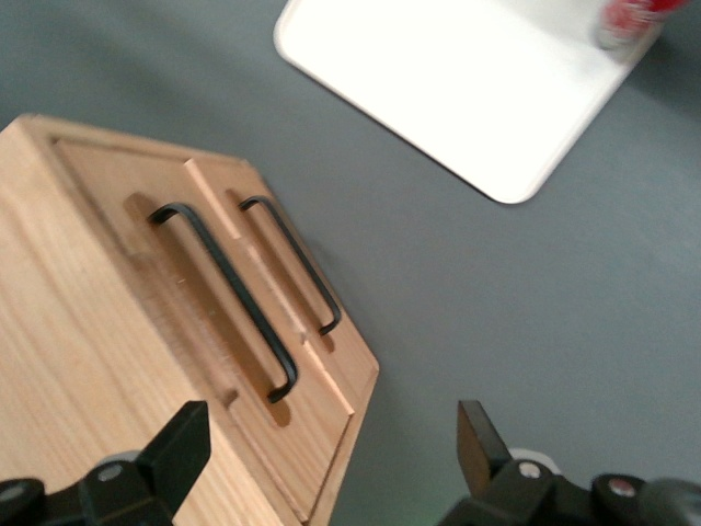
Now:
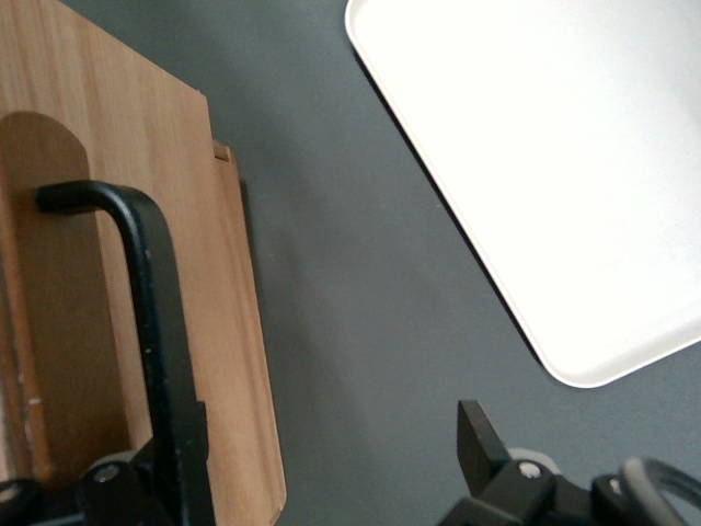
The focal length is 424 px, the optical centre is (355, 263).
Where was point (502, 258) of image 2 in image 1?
[440, 147]
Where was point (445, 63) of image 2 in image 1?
[352, 44]
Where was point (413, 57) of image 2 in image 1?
[332, 49]
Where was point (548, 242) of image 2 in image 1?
[464, 125]
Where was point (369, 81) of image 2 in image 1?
[311, 76]
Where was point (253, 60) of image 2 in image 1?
[233, 97]
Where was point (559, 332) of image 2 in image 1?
[496, 177]
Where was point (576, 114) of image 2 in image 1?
[445, 38]
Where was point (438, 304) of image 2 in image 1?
[415, 195]
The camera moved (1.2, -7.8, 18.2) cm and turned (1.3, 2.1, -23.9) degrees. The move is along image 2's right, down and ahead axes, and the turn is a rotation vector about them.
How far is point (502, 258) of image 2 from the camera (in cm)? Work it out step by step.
Same point in image 1: (440, 147)
Lens distortion: small
Corrected for the turn = (440, 147) rotated by (-1.3, -2.1, 23.9) degrees = (461, 198)
Parallax in y = 198 − 258 = -60 px
Pixels from centre = 198 − 263 = -65 px
Depth = (focal length × move down − pixels from centre × move ahead) / parallax = (424 × (-7.8) − (-65) × 18.2) / (-60) = (-3307.2 − (-1183)) / (-60) = -2124.2 / (-60) = 35.4 cm
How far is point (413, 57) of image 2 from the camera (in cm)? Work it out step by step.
Same point in image 1: (332, 49)
Lens distortion: small
Corrected for the turn = (332, 49) rotated by (-1.3, -2.1, 23.9) degrees = (403, 67)
Parallax in x = 403 − 413 = -10 px
Pixels from centre = 403 − 355 = 48 px
Depth = (focal length × move right − pixels from centre × move ahead) / parallax = (424 × 1.2 − 48 × 18.2) / (-10) = (508.8 − 873.6) / (-10) = -364.8 / (-10) = 36.5 cm
